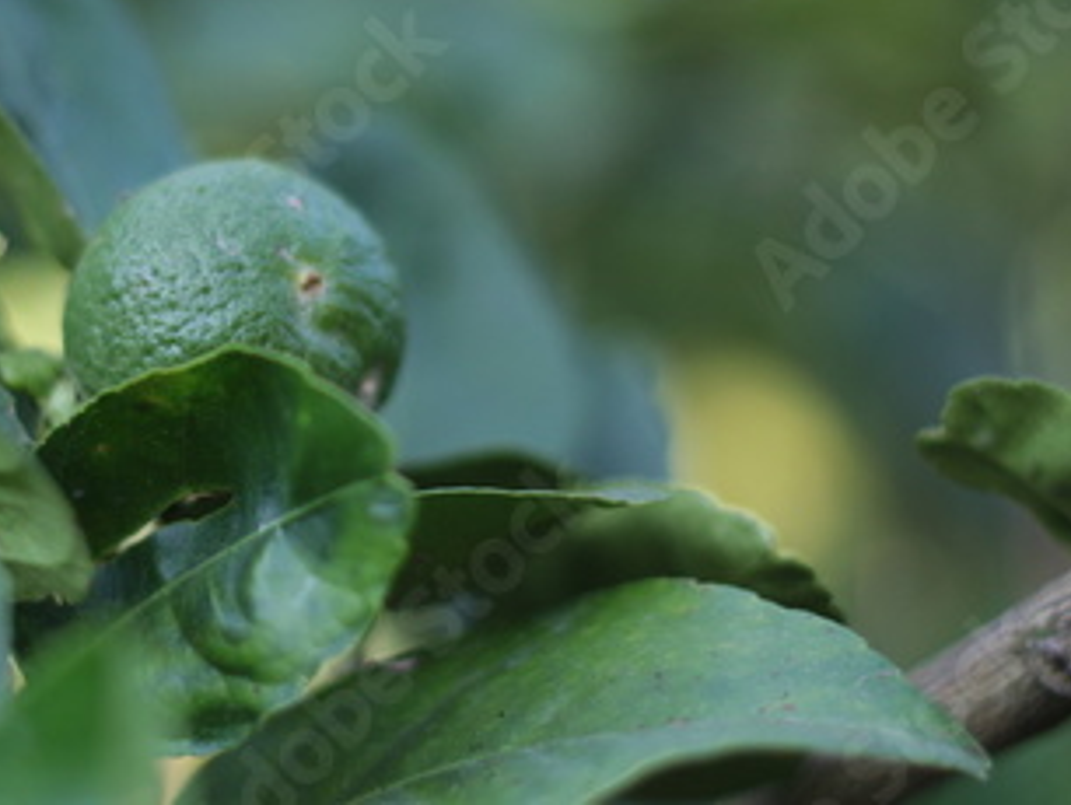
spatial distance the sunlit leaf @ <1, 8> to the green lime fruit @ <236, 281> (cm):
9
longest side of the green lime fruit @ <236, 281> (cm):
4
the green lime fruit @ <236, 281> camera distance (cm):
38
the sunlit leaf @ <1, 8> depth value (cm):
45
